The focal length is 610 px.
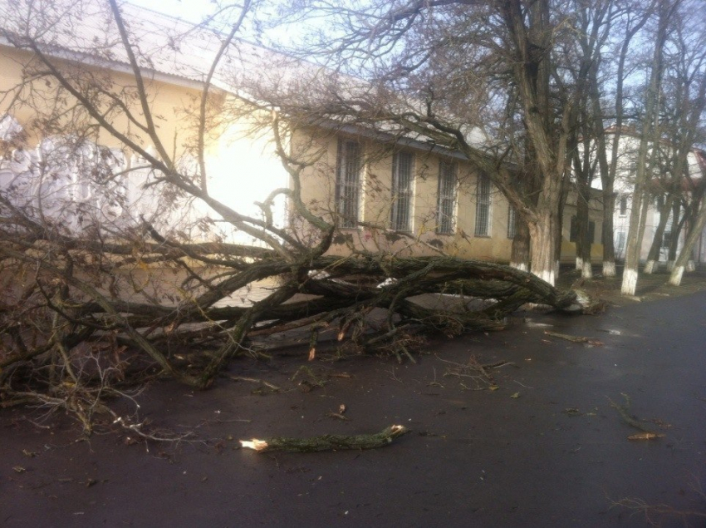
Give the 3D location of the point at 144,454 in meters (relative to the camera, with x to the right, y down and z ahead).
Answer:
(-1.53, 1.40, 4.45)

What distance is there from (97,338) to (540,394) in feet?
15.1

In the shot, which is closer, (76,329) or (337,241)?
(76,329)

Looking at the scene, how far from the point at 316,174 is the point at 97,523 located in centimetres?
1147

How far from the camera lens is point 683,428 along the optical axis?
210 inches

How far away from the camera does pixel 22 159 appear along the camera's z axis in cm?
665

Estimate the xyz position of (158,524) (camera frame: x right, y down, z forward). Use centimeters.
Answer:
(-112, 150, 349)

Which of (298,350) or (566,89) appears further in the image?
(566,89)

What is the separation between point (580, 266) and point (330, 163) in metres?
11.5

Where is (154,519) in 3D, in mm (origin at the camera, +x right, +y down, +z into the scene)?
(-1157, 1490, 3537)

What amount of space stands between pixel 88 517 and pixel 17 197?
4.09m

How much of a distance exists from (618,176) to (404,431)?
22330 mm

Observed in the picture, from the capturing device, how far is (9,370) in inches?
213

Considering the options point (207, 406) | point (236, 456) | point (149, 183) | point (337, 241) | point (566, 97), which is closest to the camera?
point (236, 456)

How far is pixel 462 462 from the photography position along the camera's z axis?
4.46 metres

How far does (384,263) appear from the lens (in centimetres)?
816

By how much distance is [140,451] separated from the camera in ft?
14.8

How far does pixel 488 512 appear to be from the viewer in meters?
3.70

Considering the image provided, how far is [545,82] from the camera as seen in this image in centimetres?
1340

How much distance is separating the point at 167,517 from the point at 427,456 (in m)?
1.93

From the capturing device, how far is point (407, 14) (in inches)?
443

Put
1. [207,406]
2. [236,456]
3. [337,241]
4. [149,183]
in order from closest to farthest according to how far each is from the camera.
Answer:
[236,456], [207,406], [149,183], [337,241]

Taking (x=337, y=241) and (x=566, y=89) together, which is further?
(x=566, y=89)
